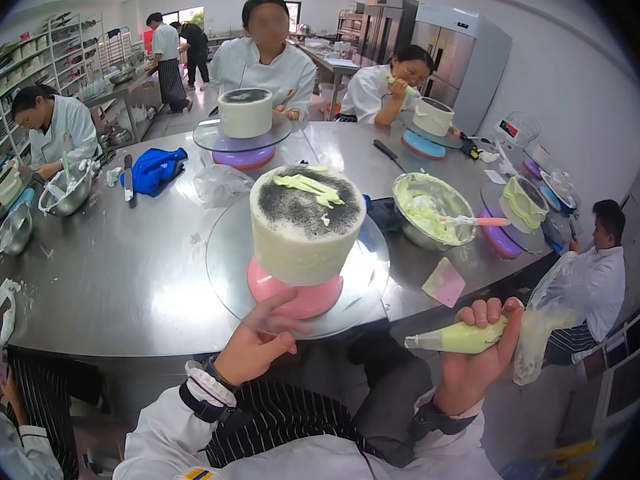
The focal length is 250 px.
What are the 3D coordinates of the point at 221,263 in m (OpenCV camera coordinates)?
(-0.196, 0.046, 0.461)

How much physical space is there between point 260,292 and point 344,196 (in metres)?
0.22

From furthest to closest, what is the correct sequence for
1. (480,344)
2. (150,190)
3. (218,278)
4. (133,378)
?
(133,378), (150,190), (218,278), (480,344)

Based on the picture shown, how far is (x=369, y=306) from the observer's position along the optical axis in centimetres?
45.1

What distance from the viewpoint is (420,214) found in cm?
56.8

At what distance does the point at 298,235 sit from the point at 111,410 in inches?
57.80

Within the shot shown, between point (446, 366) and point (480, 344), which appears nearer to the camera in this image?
point (480, 344)

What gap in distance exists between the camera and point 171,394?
25.9cm

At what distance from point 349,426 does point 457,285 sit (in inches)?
16.92

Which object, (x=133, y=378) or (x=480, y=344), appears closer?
(x=480, y=344)

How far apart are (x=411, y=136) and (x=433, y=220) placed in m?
0.55

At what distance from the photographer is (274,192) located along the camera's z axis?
0.31 meters

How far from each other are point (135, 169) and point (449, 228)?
36.13 inches

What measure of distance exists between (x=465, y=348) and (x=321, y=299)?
256 millimetres

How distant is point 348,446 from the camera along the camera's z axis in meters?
0.30

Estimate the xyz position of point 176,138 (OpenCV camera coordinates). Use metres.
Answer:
(-0.539, -0.396, 0.765)

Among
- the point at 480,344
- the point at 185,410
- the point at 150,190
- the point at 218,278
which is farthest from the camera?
the point at 150,190

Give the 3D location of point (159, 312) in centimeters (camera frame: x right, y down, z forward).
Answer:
(-30.1, 13.6, 37.7)

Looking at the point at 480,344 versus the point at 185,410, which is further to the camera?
the point at 185,410

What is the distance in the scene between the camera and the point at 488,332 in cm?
20.9

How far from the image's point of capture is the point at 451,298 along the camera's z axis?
0.48 meters

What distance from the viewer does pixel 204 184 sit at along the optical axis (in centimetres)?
52.4

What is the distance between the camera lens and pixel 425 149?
91.3 centimetres
